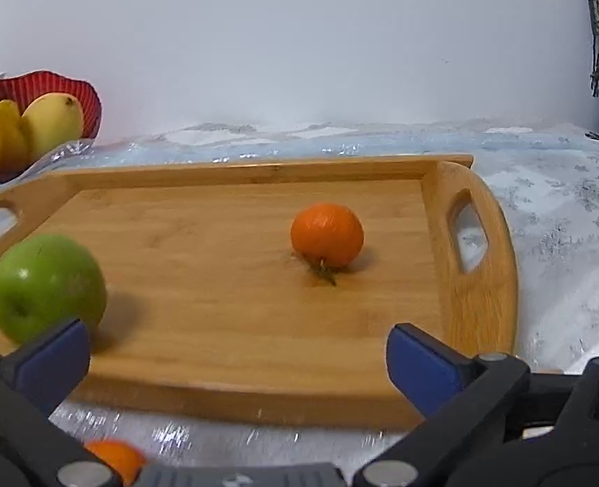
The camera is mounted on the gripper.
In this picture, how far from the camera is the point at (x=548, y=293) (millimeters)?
About 272 mm.
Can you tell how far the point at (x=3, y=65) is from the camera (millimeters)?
Roughly 754 mm from the viewpoint.
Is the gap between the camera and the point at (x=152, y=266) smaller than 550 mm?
Yes.
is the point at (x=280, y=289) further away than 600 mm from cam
No.
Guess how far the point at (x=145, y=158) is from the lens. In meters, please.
Looks like 0.52 m.
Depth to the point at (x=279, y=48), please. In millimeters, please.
The point at (x=279, y=48) sits about 719 mm away.
